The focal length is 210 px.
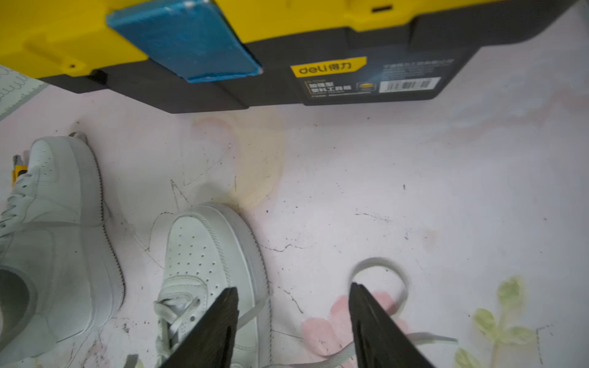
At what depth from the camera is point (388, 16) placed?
0.09 meters

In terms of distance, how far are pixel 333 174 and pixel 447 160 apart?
0.10m

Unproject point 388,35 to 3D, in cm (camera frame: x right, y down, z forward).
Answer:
(5.2, -7.2, 11.1)

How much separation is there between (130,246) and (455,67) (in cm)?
42.3

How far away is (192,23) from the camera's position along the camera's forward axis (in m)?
0.10

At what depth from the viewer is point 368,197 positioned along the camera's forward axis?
20.9 centimetres

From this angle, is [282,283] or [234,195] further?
[234,195]

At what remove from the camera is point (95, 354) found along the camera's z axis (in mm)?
314

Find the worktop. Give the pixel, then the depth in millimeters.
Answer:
(415, 191), 196 millimeters

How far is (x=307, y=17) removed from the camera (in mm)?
93

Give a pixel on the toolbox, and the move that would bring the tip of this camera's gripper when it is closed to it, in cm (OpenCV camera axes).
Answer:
[318,20], offset (1.2, -11.8, -0.2)

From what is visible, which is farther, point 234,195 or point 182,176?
point 182,176

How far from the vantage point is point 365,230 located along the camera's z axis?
207 millimetres

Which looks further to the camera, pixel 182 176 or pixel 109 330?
pixel 109 330

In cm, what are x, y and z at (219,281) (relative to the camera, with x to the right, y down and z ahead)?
(-6.9, 9.2, 20.0)

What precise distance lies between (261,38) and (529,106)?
0.23 meters

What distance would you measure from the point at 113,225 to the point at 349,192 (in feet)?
1.18

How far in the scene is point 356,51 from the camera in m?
0.13

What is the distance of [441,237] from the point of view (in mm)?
187
